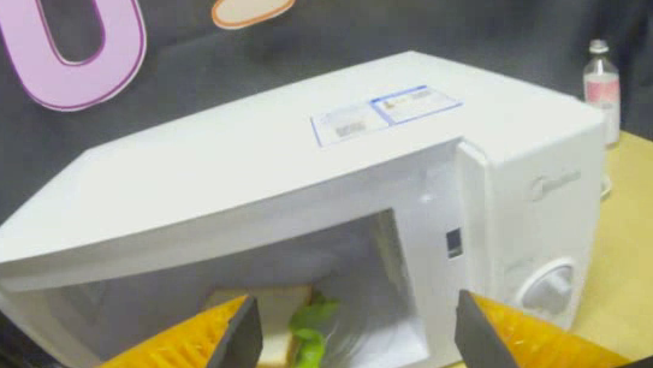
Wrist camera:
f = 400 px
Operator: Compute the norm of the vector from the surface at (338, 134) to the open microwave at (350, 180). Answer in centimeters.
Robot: 5.1 centimeters
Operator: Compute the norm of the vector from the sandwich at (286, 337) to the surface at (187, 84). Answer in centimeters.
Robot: 40.2 centimeters
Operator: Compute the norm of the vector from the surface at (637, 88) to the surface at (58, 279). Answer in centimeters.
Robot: 105.1 centimeters
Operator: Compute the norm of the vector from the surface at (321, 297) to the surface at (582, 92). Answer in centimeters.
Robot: 65.1 centimeters
